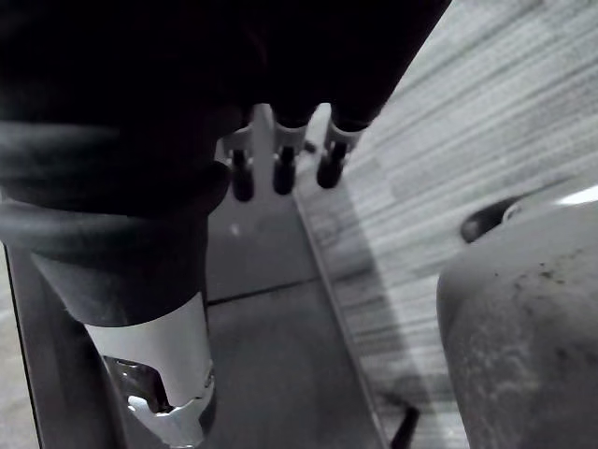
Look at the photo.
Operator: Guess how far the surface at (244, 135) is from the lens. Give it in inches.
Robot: 4.5
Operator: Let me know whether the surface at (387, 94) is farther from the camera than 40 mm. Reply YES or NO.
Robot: YES.
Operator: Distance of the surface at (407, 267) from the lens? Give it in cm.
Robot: 60.4
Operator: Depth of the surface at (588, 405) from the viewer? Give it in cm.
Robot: 9.4
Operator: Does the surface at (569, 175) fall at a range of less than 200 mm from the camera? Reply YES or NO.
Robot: NO.
